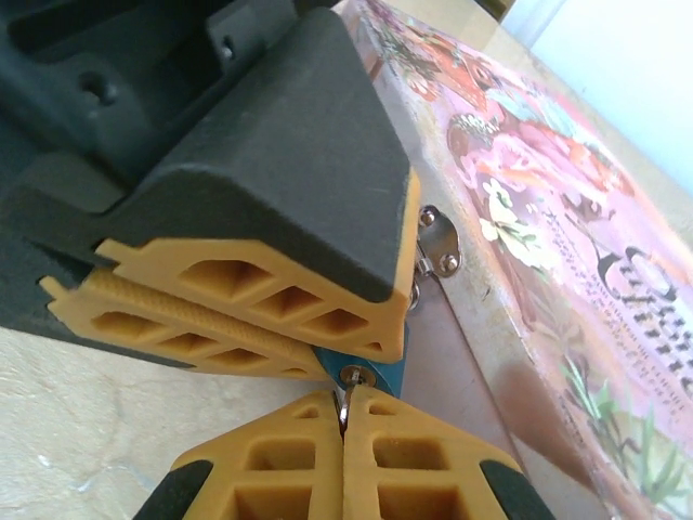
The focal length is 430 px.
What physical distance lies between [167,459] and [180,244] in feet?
0.47

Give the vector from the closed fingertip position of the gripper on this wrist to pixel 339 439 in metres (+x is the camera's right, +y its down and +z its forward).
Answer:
(-0.001, -0.004, -0.023)

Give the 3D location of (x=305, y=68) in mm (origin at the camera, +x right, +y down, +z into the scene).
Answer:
(-6, -27, 62)

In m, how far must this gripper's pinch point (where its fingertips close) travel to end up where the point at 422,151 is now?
0.08

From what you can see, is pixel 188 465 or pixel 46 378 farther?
pixel 46 378

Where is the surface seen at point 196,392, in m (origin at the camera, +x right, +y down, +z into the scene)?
(-0.061, 0.056, 0.177)

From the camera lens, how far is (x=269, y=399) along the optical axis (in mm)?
185

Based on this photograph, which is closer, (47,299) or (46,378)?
(47,299)

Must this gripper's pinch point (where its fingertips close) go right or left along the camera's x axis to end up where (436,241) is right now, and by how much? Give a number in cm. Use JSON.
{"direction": "right", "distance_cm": 2.6}

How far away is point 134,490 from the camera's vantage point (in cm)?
15.1

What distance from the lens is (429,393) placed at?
0.12 m

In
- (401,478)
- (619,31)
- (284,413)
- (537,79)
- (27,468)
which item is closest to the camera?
(401,478)

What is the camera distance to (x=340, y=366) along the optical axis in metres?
0.09

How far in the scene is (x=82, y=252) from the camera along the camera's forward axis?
0.05 meters

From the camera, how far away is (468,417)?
4.53 inches

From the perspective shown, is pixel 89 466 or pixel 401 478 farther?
pixel 89 466

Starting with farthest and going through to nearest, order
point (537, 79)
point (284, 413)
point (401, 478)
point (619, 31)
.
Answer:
point (619, 31)
point (537, 79)
point (284, 413)
point (401, 478)

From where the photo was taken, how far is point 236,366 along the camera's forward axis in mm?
90

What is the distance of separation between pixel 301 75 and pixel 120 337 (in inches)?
2.08

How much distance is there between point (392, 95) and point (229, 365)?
0.337ft

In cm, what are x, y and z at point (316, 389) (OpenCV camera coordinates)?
(-1.2, 6.0, 19.5)

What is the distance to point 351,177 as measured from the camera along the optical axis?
0.202 ft

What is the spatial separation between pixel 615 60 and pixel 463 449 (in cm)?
65.2

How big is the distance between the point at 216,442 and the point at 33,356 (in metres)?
0.14

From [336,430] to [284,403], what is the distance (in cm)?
12.1

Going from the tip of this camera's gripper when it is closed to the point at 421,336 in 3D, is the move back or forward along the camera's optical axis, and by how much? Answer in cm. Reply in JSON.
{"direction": "forward", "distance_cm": 3.2}

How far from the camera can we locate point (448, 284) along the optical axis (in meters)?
0.12
